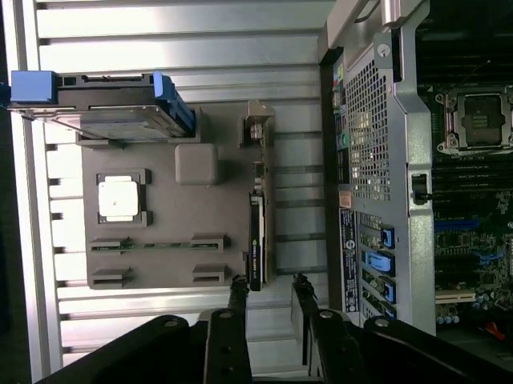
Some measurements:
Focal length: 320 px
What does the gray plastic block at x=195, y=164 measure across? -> Roughly 29mm
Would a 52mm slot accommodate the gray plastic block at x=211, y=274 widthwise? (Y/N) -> Y
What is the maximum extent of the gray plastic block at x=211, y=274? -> Roughly 36mm
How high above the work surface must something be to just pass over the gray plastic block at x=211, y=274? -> Roughly 31mm
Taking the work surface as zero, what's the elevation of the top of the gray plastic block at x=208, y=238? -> Roughly 31mm
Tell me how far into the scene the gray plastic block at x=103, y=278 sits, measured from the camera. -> Roughly 337mm
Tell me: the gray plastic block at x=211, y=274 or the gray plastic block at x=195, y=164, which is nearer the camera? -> The gray plastic block at x=195, y=164
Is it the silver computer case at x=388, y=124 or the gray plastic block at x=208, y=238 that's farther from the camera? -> The gray plastic block
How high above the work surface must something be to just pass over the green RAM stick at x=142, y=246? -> Roughly 34mm
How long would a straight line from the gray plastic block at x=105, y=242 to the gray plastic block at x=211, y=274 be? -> Roughly 118mm
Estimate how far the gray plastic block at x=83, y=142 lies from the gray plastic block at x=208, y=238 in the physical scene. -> Roughly 161mm
